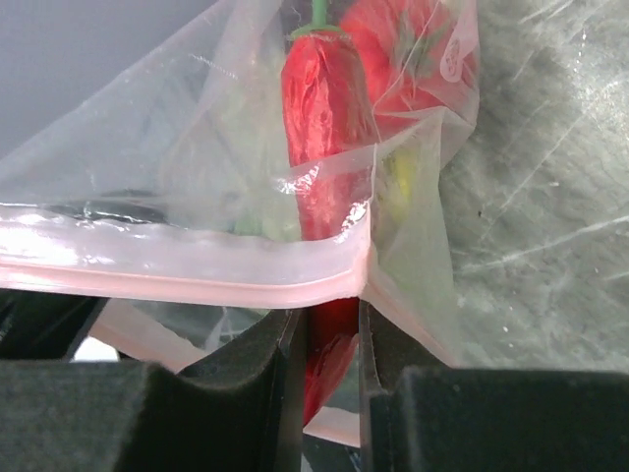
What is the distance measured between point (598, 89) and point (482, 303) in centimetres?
14.8

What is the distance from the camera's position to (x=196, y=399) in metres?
0.04

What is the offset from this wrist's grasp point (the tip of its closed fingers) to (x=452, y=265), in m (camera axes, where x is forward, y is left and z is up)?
(0.145, -0.090, -0.003)

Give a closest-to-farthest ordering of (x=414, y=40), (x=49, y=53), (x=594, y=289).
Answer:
1. (x=414, y=40)
2. (x=594, y=289)
3. (x=49, y=53)

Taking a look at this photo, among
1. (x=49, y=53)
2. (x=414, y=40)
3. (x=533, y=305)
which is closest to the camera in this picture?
(x=414, y=40)

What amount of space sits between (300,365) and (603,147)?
22.6cm

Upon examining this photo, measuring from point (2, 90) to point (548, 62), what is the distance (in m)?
0.47

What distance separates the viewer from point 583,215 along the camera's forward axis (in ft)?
0.77

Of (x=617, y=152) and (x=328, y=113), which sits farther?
(x=617, y=152)

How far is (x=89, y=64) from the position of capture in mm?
440

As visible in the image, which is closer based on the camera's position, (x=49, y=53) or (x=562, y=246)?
(x=562, y=246)

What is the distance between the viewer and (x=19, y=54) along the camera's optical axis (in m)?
0.40

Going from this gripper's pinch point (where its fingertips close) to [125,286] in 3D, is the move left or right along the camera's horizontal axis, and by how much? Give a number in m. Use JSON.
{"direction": "left", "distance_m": 0.044}

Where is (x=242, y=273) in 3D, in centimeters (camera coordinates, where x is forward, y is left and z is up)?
(8.5, 1.4, -0.7)

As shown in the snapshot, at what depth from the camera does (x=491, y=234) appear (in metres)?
0.27

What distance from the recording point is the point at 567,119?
236mm

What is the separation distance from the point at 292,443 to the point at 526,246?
0.23 meters

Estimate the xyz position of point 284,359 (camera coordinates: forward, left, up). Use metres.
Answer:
(0.083, 0.006, -0.024)

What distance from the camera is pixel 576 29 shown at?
228 millimetres

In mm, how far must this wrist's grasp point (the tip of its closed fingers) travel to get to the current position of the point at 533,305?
174

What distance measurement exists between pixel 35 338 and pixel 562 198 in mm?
259

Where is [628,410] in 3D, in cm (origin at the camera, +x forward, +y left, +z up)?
(2.9, -2.3, -1.3)

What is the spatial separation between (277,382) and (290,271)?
0.03m

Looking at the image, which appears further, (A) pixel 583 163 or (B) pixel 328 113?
(A) pixel 583 163

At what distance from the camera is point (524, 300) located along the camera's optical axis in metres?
0.26

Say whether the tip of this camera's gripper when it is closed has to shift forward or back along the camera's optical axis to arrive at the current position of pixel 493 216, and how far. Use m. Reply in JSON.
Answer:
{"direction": "forward", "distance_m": 0.122}

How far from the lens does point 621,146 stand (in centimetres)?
21.9
